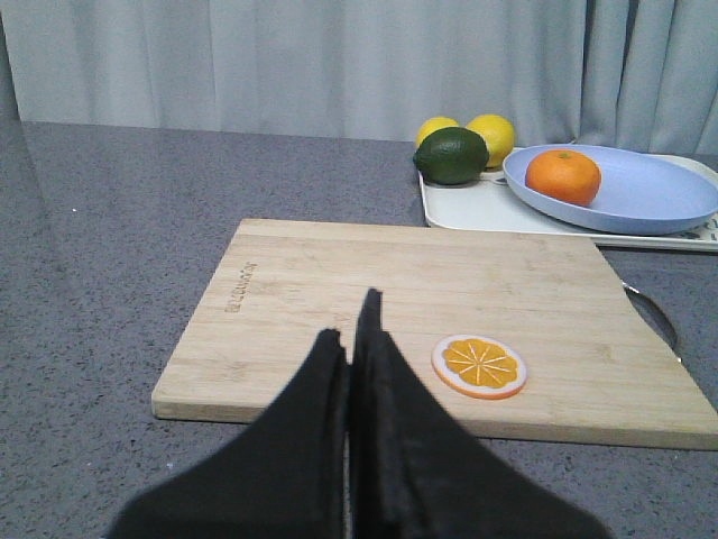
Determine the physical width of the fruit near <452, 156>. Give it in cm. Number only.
8.5
